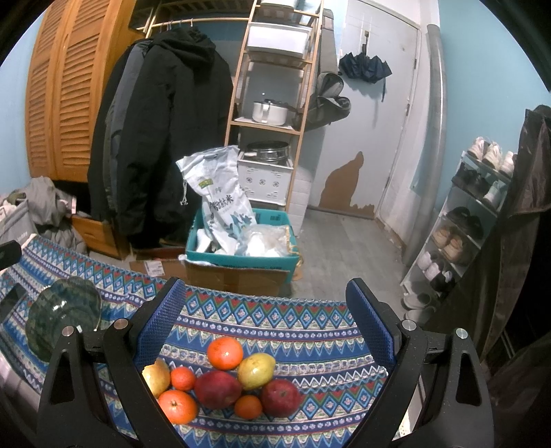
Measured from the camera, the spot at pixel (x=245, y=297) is 453 millimetres away.
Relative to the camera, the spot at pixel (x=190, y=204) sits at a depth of 718 millimetres.
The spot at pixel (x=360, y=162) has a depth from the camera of 1582 millimetres.
